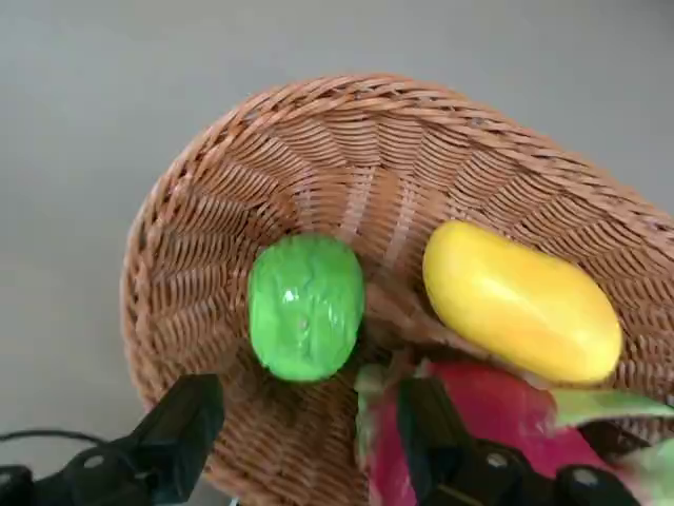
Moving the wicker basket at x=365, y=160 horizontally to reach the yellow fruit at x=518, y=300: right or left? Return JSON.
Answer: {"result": "right"}
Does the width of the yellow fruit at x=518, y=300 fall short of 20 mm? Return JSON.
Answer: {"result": false}
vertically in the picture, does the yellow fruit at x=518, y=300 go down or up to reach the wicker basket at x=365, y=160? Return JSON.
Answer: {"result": "up"}
